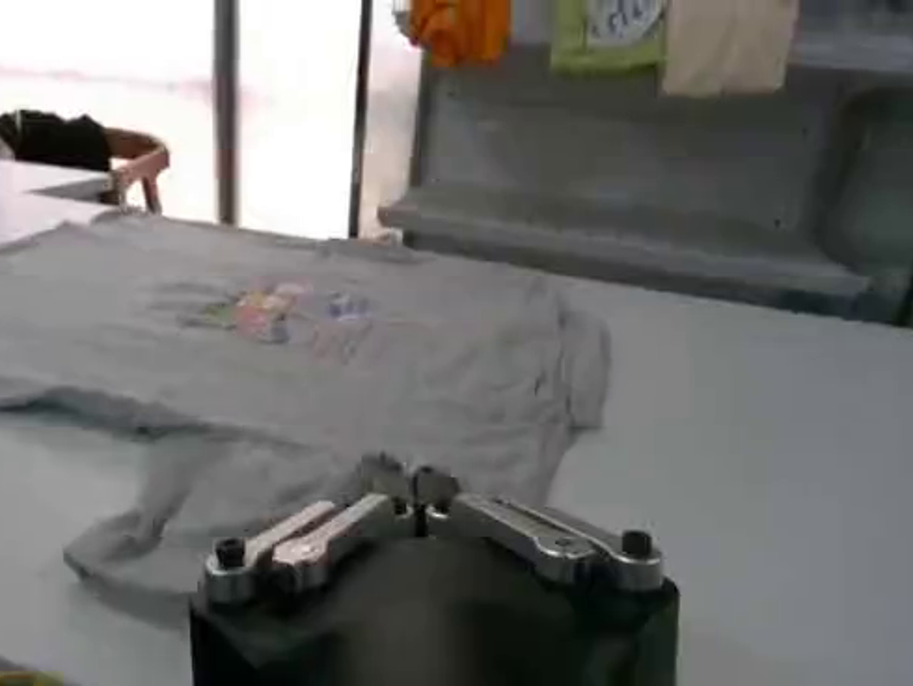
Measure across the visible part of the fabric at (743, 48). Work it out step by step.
True span: about 18.7 cm
Edges: (667, 48), (789, 48)
Span in pixels = 789 - 667 = 122 px
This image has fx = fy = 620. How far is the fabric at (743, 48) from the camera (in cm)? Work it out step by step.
Depth = focal length * true span / span in pixels = 620 * 18.7 / 122 = 95.0 cm
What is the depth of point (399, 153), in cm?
157.4
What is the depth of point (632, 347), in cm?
51.2
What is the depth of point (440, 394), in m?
0.405
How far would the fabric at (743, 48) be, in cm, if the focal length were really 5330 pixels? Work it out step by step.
Depth = focal length * true span / span in pixels = 5330 * 18.7 / 122 = 817.0 cm
